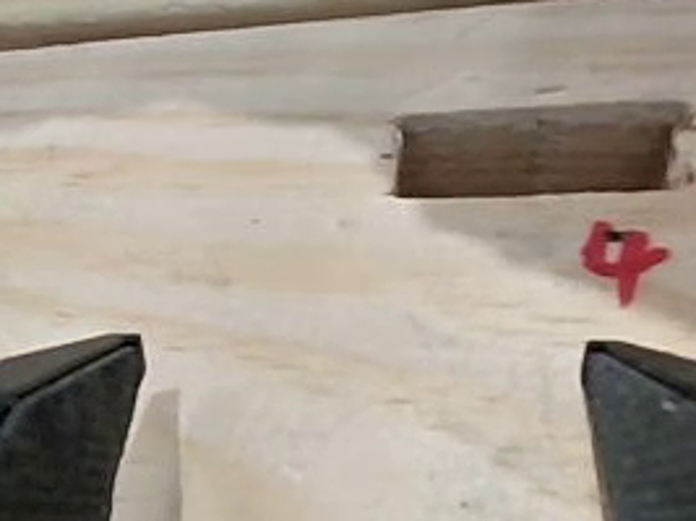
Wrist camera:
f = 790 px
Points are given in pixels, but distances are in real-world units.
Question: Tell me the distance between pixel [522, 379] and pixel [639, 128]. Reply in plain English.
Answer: Roughly 5.0 centimetres.

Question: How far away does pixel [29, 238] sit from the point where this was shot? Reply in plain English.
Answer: Looks like 13.3 centimetres.

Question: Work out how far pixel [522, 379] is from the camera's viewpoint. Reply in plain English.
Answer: The depth is 9.9 centimetres.

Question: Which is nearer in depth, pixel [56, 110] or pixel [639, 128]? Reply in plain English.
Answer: Pixel [639, 128] is closer.

